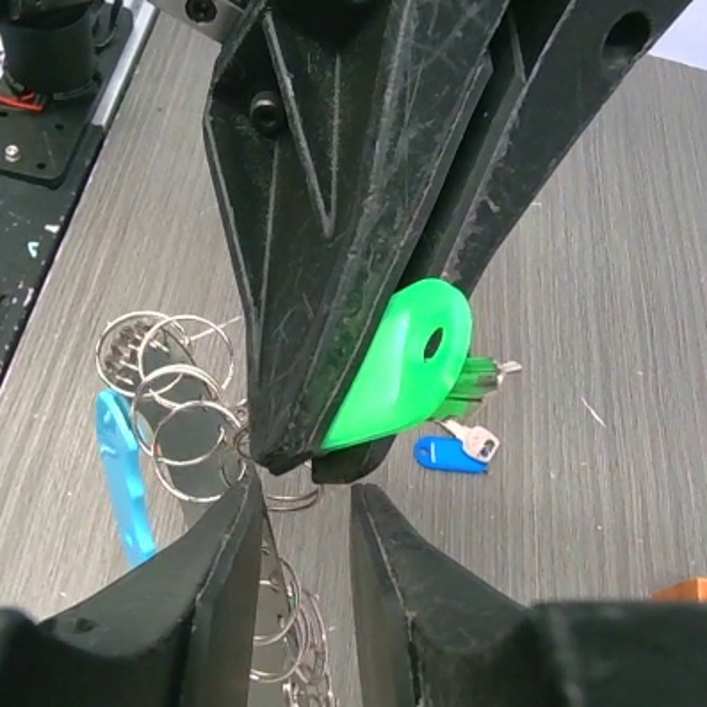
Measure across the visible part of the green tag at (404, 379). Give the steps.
Real size ≈ 2.3 cm
Endpoints: (377, 437), (450, 285)
Apparent size = √((450 − 377)² + (437 − 285)²) = 169 px
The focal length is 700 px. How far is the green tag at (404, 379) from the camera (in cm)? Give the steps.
Depth = focal length × real size / apparent size = 700 × 2.3 / 169 = 9.5 cm
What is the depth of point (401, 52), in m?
0.09
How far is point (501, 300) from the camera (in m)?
0.51
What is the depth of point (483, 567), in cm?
41.0
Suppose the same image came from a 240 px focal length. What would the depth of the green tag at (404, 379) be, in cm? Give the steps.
Depth = focal length × real size / apparent size = 240 × 2.3 / 169 = 3.3 cm
